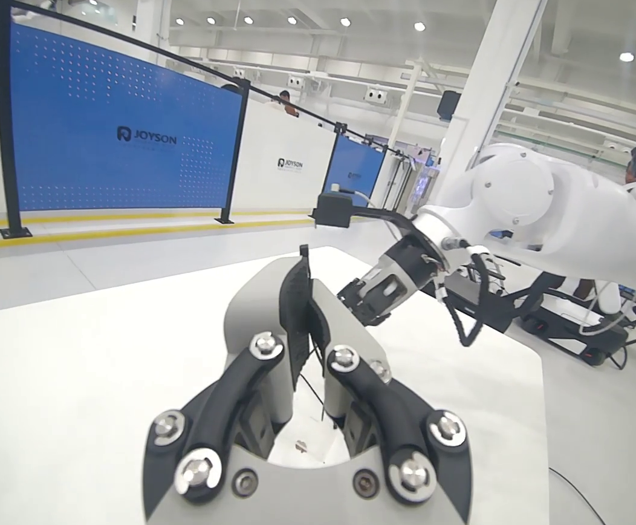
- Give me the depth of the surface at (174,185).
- Relative to the camera, the surface at (174,185) sits at a depth of 2.12m.
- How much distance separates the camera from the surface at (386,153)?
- The z-distance from the camera to the surface at (386,153) is 4.40m.
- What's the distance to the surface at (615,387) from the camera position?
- Relative to the camera, the surface at (615,387) sits at a depth of 1.74m.
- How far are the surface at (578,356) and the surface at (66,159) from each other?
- Taking depth into account, the surface at (578,356) and the surface at (66,159) are 3.55m apart.
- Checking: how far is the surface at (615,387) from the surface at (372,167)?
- The surface at (615,387) and the surface at (372,167) sit about 3.53m from each other.
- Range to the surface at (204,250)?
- The camera depth at the surface at (204,250) is 2.03m.
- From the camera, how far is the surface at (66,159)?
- The surface at (66,159) lies at roughly 1.52m from the camera.
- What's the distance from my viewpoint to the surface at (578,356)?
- Judging by eye, the surface at (578,356) is 2.01m from the camera.
